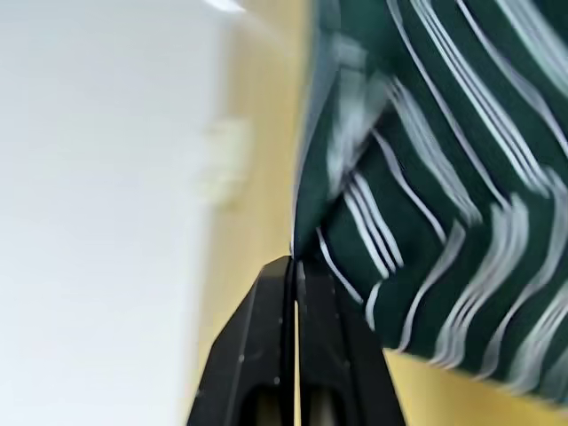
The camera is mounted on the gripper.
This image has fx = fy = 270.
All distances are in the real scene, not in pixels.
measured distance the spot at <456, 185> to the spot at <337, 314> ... 14.2cm.
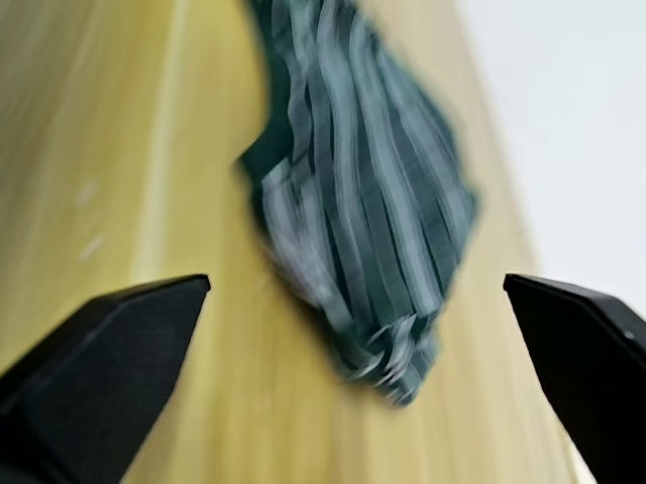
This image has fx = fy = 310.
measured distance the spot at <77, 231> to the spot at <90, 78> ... 8.0cm.
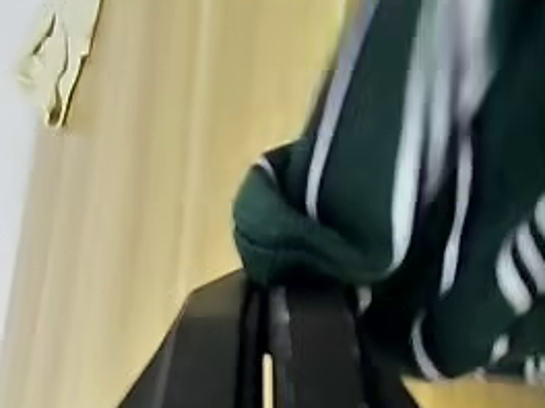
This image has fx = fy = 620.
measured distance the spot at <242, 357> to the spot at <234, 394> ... 0.6cm.
